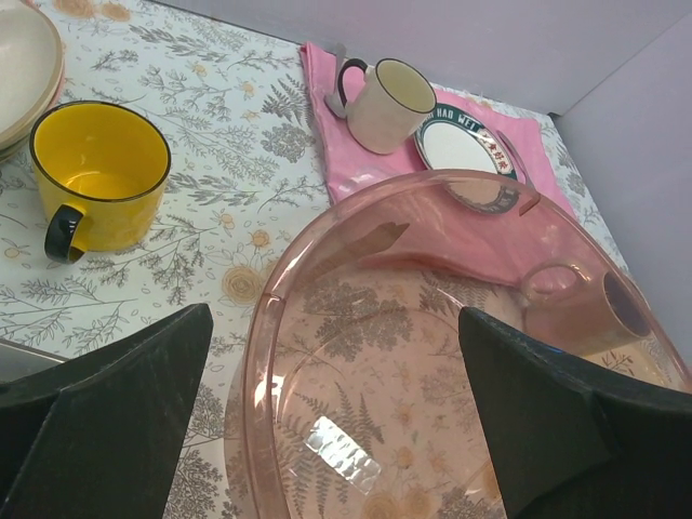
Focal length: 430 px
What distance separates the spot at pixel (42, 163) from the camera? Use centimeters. 29.7 cm
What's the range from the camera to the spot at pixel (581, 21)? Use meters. 0.700 m
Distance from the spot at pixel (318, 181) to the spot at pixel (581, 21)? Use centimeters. 56.5 cm
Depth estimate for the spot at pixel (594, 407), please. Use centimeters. 7.1 cm
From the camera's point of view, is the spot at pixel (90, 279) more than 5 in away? yes
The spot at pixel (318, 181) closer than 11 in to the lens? no
